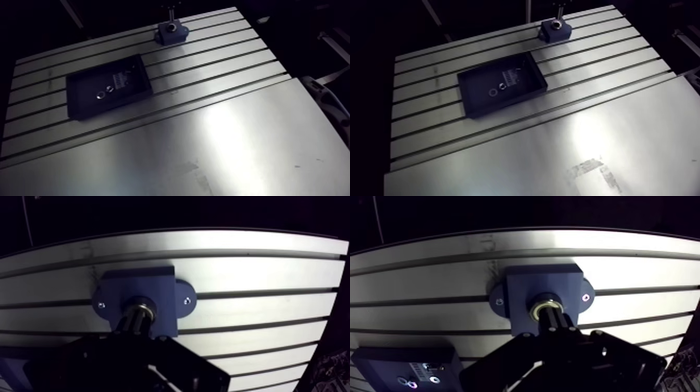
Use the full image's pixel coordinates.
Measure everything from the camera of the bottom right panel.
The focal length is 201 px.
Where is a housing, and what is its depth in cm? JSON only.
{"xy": [544, 287], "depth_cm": 19.3}
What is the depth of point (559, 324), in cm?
14.6
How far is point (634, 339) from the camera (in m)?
0.27
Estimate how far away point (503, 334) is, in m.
0.25
